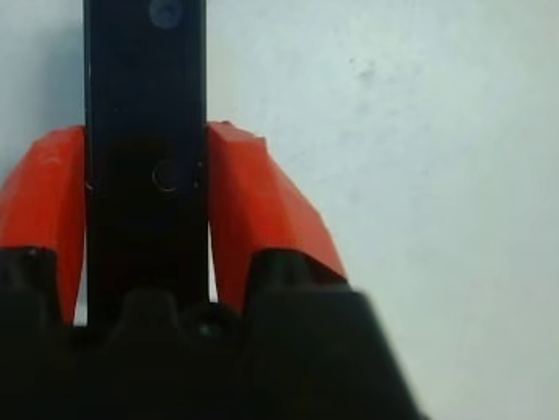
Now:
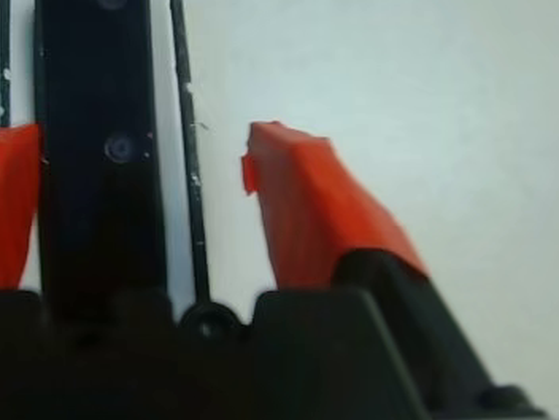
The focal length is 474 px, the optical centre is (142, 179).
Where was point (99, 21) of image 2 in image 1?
moved
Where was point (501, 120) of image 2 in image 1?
out of view
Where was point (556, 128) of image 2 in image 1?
out of view
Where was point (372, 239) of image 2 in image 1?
on the gripper
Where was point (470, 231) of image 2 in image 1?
out of view
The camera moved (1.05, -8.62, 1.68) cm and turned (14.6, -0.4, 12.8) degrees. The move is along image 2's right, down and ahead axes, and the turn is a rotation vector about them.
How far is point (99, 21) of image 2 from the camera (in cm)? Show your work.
In image 1: it moved, so can't triangulate
Depth ≈ 12.3 cm
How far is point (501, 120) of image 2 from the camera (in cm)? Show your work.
In image 1: out of view, so can't triangulate
Depth ≈ 14.9 cm
